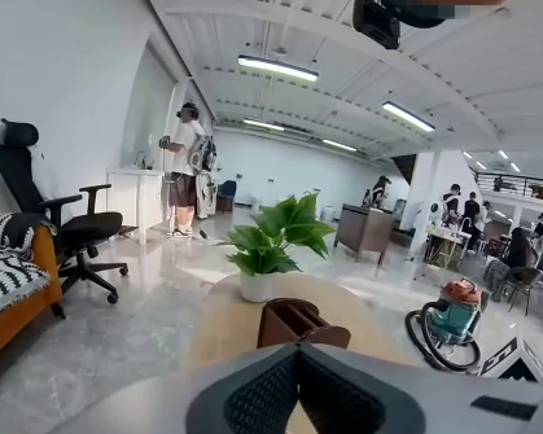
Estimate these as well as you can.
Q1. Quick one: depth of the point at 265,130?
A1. 528.0 cm

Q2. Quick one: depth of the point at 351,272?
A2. 210.3 cm

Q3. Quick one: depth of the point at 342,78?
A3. 299.4 cm

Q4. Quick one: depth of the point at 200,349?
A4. 31.8 cm

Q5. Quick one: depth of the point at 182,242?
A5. 225.8 cm

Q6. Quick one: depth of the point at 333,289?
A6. 64.9 cm

